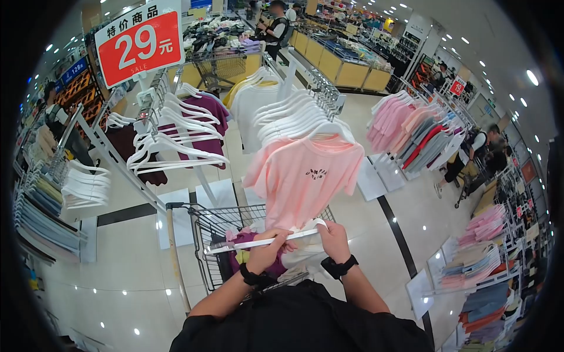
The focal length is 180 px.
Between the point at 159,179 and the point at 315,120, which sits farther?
the point at 159,179

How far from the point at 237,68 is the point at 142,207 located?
2.064 metres

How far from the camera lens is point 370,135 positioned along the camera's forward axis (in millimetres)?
1729

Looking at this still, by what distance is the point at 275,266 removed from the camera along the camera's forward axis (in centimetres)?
84.0

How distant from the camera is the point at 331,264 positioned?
0.446 m

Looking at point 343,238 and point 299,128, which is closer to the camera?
point 343,238

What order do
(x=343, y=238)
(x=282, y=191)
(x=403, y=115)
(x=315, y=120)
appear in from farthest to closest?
1. (x=403, y=115)
2. (x=282, y=191)
3. (x=315, y=120)
4. (x=343, y=238)

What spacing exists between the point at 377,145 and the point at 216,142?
1519 millimetres

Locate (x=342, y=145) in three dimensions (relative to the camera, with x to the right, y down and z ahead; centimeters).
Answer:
(20.5, -13.2, 63.3)

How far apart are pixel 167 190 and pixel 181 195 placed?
8.71 inches

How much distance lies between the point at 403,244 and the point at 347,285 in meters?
1.926

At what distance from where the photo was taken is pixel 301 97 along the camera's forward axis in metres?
0.603

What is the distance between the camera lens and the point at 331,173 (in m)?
0.741

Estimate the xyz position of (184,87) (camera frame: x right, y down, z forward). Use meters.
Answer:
(-0.563, -0.517, 0.779)

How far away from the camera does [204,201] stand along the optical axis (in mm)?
1627

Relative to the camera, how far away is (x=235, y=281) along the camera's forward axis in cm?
38.6

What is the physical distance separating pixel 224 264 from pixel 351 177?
75.1 cm

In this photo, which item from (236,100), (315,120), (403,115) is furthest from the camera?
(403,115)

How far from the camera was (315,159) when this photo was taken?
2.138ft

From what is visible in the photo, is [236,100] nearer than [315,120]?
No

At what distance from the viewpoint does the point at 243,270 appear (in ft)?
1.307

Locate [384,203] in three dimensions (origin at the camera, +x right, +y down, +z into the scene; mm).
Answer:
(1268, 289, 2077)

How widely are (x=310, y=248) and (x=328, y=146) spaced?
0.353 m
